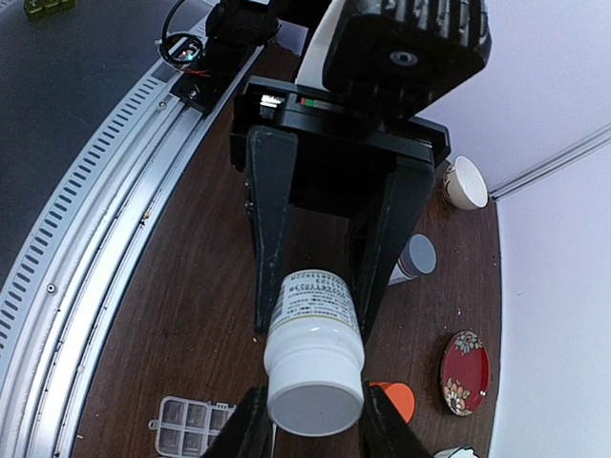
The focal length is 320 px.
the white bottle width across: 3.0 cm
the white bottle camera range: 8.6 cm
